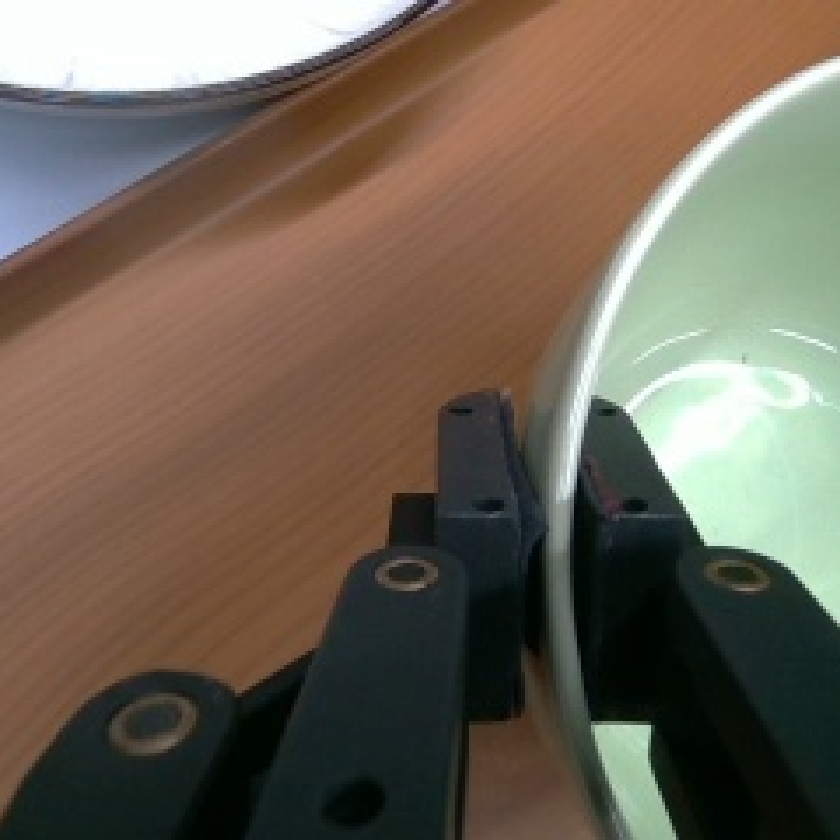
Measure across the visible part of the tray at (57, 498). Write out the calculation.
Actual span ≈ 7.6 cm
Edge pixels: (208, 147), (404, 487)
Span in pixels = √((404 − 208)² + (487 − 147)²) = 392 px
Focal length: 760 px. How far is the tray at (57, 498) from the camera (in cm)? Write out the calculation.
Depth = focal length × actual span / span in pixels = 760 × 7.6 / 392 = 14.7 cm
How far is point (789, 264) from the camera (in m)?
0.156
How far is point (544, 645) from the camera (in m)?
0.082
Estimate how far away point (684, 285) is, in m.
0.147
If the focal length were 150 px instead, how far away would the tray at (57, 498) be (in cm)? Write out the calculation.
Depth = focal length × actual span / span in pixels = 150 × 7.6 / 392 = 2.9 cm
